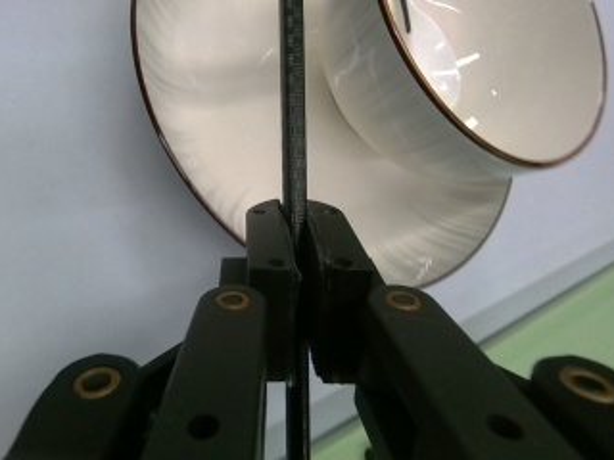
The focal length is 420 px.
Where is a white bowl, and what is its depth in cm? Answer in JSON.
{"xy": [469, 92], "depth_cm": 19.0}
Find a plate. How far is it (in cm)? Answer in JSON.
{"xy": [423, 217], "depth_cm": 19.2}
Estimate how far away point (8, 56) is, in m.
0.15
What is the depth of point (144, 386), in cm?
6.2
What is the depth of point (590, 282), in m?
0.25
